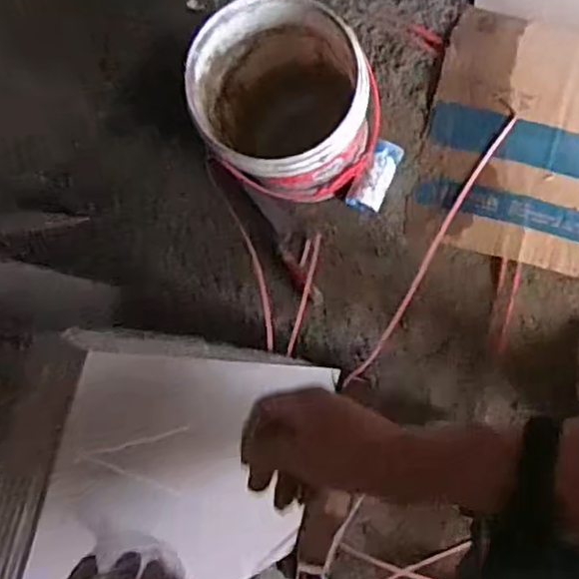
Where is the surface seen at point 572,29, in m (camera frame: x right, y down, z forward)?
(0.607, -0.559, 1.322)

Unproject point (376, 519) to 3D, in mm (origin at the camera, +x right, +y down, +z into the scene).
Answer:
(193, 499, 1390)

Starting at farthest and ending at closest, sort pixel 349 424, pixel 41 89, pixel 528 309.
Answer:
pixel 41 89, pixel 528 309, pixel 349 424

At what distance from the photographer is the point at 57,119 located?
5.009ft

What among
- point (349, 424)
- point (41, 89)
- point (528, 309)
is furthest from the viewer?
point (41, 89)

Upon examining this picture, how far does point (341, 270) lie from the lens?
4.682 ft

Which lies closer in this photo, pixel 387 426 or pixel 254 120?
pixel 387 426

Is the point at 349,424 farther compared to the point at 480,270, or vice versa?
the point at 480,270

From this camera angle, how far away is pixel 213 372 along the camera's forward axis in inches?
42.85

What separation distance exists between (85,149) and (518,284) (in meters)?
1.021

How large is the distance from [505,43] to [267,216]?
646 millimetres

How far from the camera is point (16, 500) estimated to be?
0.708 meters

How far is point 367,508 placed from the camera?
1.394 metres

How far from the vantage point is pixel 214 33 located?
4.094 feet

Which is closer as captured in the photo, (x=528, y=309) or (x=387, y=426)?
(x=387, y=426)

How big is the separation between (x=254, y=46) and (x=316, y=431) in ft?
3.691

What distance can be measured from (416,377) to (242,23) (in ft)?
2.512

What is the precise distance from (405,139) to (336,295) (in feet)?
1.278

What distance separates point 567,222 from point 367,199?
43.8cm

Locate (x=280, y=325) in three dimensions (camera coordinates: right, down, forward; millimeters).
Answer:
(-13, 84, 1515)

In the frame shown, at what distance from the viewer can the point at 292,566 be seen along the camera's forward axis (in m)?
1.359

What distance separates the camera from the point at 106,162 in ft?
5.390

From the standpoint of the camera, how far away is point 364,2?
1.515 meters
